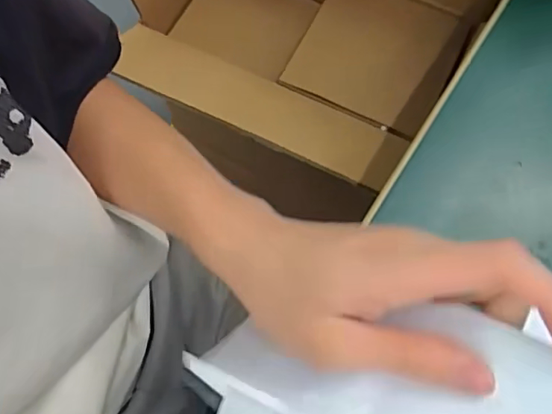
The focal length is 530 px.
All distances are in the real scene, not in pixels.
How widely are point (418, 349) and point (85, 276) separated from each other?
21.8 centimetres

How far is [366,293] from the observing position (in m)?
0.229

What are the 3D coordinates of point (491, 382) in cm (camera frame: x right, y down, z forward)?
(8.4, 6.8, 22.5)

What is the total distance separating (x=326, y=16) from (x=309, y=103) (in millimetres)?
161

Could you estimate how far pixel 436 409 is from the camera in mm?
230

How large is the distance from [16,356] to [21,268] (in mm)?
53

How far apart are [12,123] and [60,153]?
45 millimetres

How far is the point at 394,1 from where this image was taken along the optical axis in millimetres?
710

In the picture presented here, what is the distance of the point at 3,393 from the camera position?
30.6cm

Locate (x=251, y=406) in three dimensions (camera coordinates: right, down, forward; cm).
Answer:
(-1.3, 9.3, 26.1)

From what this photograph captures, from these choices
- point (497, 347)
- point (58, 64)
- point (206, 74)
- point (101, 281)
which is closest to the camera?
point (497, 347)

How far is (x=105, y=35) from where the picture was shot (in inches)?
14.87

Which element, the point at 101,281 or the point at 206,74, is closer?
the point at 101,281

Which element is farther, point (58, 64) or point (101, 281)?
point (101, 281)

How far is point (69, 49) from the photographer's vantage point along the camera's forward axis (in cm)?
33.2

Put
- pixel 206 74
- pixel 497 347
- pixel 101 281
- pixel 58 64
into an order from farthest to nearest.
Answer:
pixel 206 74, pixel 101 281, pixel 58 64, pixel 497 347

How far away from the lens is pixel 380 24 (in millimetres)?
720

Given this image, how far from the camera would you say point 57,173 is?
305 mm

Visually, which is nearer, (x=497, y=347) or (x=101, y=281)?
(x=497, y=347)

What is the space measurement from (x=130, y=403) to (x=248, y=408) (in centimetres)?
23.7

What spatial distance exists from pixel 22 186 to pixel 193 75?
43.8 cm

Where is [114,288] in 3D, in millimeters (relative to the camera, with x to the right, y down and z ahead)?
(-118, 57, 384)

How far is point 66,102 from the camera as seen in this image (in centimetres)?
34.2
